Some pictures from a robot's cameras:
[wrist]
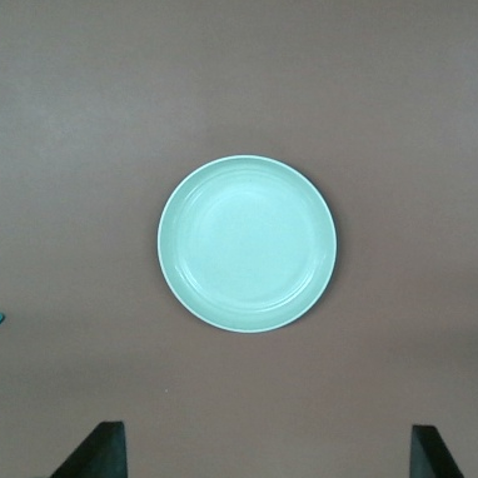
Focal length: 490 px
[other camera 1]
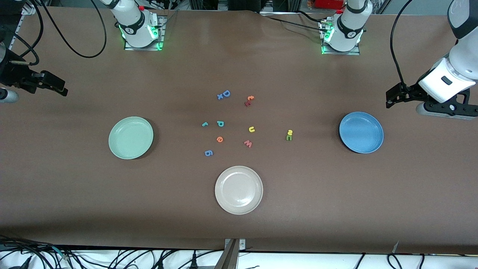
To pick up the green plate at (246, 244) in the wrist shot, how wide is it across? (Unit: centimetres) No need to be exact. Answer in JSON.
{"estimate_cm": 20}
